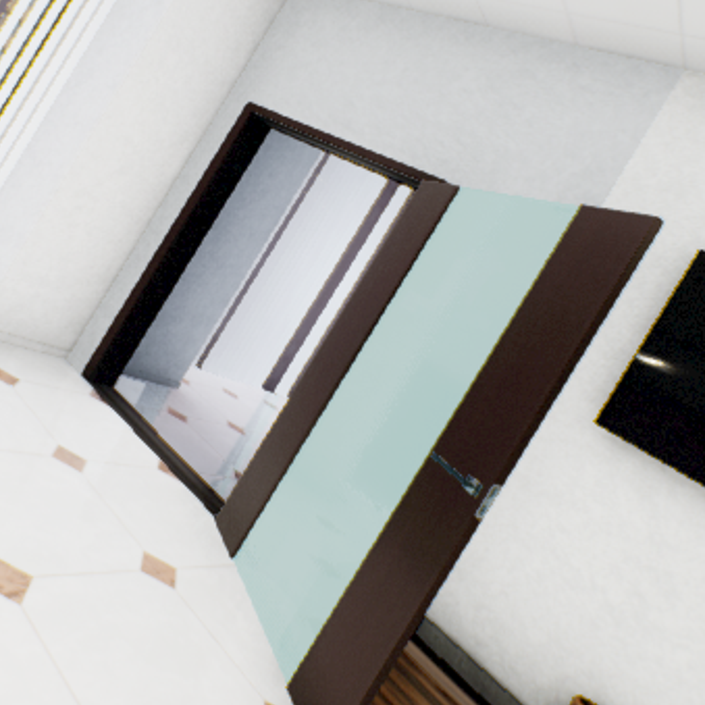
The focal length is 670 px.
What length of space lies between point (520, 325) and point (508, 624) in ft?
4.10

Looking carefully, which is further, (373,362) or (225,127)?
(225,127)

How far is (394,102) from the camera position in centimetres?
368

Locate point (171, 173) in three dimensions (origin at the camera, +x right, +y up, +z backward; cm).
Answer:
(-122, 121, -424)

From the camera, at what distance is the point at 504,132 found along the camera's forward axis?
11.0ft

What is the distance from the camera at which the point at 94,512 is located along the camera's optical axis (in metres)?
2.84

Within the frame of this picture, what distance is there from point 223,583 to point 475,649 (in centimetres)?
106

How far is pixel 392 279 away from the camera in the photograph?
3.25m

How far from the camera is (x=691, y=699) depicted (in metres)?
2.67

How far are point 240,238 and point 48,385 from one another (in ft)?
6.37

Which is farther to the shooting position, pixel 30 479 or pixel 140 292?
pixel 140 292

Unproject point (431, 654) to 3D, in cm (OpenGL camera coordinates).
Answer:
(27, -110, -277)

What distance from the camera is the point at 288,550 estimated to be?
11.2 ft

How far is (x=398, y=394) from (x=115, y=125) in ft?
7.51

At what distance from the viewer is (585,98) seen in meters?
3.23

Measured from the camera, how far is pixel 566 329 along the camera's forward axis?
2.34m

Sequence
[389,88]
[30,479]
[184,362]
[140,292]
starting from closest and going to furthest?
1. [30,479]
2. [389,88]
3. [140,292]
4. [184,362]

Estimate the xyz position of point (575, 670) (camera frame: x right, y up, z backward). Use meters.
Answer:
(0.80, -1.15, -2.83)

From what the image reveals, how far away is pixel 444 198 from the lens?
3.21 m

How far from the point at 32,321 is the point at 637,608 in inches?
136

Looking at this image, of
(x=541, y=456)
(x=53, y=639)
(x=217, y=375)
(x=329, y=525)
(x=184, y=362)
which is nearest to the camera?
(x=53, y=639)

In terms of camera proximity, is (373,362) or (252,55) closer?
(373,362)

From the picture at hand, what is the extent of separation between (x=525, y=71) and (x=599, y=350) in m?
1.47
